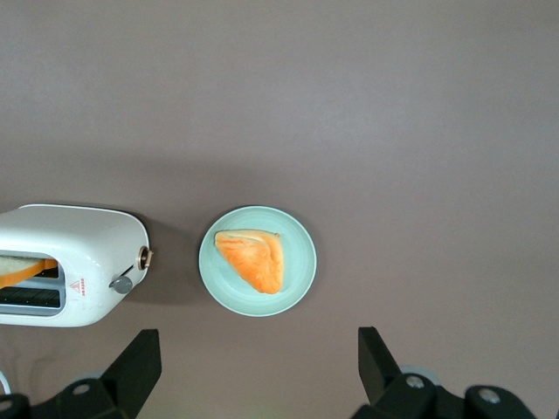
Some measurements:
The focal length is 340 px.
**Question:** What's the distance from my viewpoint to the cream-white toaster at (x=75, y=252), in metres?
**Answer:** Roughly 0.422 m.

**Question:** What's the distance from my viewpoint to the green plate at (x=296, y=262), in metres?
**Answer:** Roughly 0.588 m.

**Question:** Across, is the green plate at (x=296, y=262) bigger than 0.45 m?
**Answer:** Nope.

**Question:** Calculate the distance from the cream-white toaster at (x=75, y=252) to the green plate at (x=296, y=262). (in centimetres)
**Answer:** Best guess: 33.2 cm.

